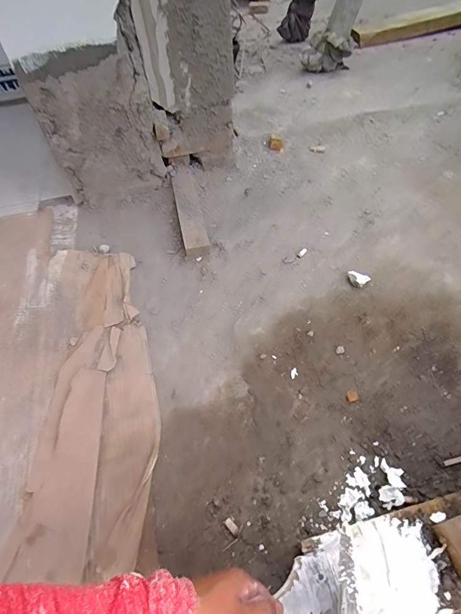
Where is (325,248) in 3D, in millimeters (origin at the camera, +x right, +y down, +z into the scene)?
(214, -131, 838)

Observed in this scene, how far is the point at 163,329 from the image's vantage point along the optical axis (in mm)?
729

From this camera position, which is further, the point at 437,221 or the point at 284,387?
the point at 437,221

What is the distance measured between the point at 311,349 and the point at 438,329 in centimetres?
23.8

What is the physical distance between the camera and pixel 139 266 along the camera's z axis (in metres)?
0.84

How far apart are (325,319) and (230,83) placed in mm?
598

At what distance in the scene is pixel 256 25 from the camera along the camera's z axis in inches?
63.43

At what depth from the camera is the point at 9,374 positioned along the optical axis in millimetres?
669

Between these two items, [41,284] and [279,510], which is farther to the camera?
[41,284]

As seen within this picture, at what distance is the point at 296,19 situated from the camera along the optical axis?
1516 millimetres

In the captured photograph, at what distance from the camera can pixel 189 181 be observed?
3.290 feet

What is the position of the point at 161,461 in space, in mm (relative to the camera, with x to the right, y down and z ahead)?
(-105, 237, 569)

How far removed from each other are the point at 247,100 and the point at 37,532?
50.79 inches

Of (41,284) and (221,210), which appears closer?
(41,284)

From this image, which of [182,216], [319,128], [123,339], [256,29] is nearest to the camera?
[123,339]

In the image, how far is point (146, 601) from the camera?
0.34m

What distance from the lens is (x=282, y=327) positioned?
0.70 meters

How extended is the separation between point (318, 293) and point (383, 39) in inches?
53.31

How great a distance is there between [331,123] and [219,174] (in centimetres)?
40.2

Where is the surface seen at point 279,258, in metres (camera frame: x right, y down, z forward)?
(0.108, -0.107, 0.828)

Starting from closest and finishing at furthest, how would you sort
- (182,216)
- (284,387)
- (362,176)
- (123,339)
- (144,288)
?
(284,387), (123,339), (144,288), (182,216), (362,176)

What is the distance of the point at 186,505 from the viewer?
52.9 centimetres

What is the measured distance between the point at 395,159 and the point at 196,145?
54.3 centimetres
